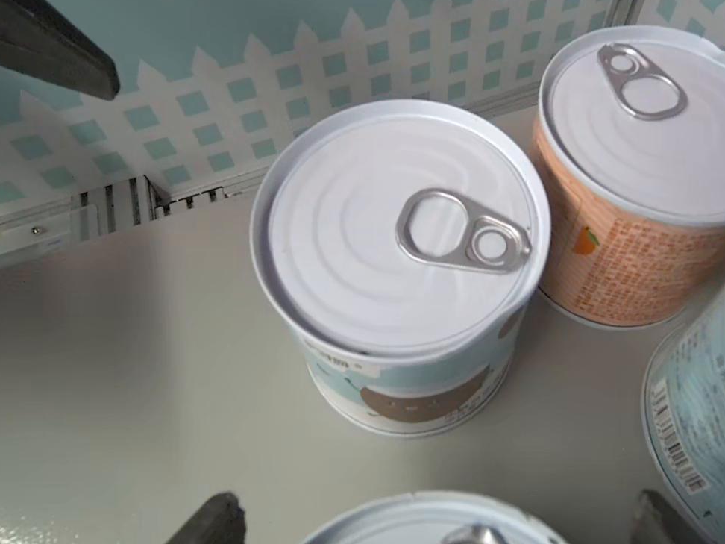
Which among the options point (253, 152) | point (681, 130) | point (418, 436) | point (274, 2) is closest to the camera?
point (681, 130)

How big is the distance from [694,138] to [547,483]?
105 millimetres

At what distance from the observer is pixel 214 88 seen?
639mm

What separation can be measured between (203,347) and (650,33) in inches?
7.12

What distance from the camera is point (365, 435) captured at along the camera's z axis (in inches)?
6.45

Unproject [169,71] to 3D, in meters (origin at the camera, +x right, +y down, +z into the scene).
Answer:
(-0.216, -0.218, 0.605)

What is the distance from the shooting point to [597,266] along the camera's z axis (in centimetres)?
14.4

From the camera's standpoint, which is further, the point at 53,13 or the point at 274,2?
the point at 274,2

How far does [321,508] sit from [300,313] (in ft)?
0.221

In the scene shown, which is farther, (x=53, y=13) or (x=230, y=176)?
(x=230, y=176)

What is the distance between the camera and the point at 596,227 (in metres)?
0.132

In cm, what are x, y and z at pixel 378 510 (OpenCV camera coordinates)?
(0.4, 4.1, 9.5)

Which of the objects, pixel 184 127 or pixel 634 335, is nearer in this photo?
pixel 634 335

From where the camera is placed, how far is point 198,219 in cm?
21.2

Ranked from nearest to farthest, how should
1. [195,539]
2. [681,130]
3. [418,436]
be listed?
[195,539] < [681,130] < [418,436]

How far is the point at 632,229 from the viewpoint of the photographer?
0.125m

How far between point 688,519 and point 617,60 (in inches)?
5.26

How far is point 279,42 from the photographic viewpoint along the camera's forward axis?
0.613m

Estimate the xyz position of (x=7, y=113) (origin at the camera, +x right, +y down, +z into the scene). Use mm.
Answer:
(-376, -162, 596)

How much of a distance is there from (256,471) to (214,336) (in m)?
0.047

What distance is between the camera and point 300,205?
0.439ft

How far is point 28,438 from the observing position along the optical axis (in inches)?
7.01

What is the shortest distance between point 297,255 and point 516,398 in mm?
87
